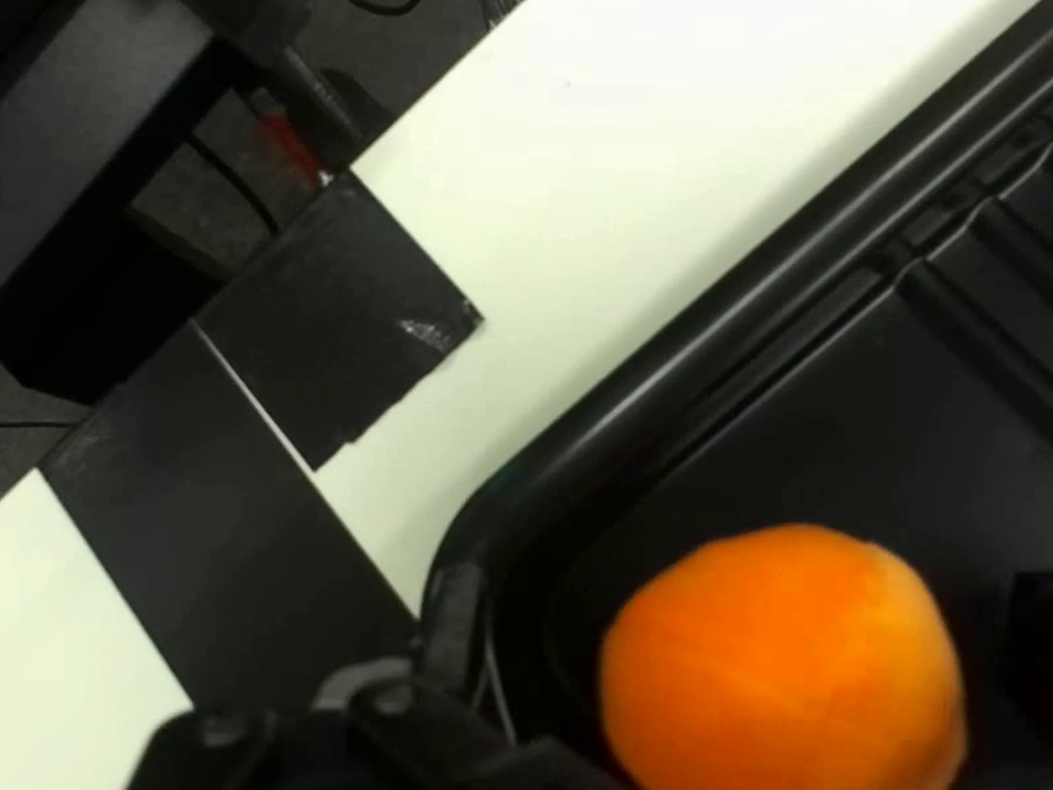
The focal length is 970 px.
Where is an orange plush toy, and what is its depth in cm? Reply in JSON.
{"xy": [781, 671], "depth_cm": 13.8}
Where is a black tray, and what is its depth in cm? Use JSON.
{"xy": [1033, 365], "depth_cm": 17.7}
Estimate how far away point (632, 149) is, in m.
0.202
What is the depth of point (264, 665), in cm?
20.6
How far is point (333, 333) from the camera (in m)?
0.211
